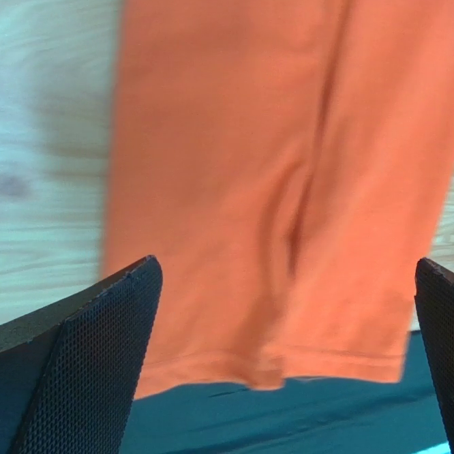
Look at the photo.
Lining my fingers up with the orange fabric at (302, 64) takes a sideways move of 0.7 cm to the right.
